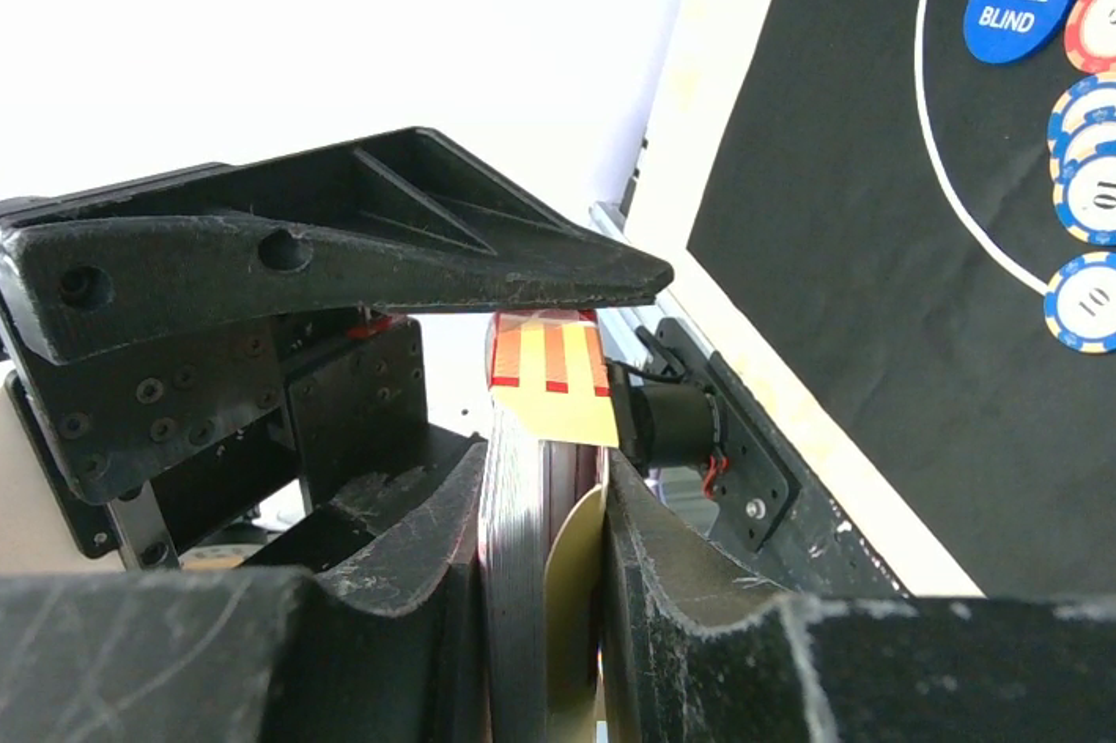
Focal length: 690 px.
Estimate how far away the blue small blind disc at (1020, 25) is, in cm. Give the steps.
Physical span ≈ 4.2 cm
Opposite edges: (964, 25), (1060, 25)
Apparent span = 1060 − 964 = 96 px
Depth = focal length × physical span / apparent span = 690 × 4.2 / 96 = 30.2 cm
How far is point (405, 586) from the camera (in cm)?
7.4
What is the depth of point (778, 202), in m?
0.452
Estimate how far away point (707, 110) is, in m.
0.522
